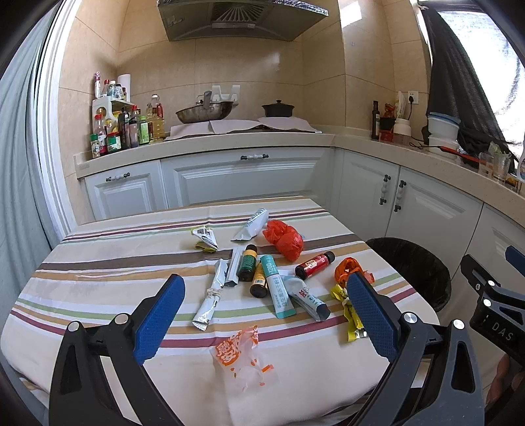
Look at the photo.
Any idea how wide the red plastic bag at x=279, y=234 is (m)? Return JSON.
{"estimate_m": 0.044}

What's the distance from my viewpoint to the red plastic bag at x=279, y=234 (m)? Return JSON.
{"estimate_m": 0.343}

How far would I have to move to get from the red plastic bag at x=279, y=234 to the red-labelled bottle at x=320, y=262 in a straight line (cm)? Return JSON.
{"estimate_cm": 8.9}

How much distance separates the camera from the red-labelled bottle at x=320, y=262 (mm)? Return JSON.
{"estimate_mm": 287}

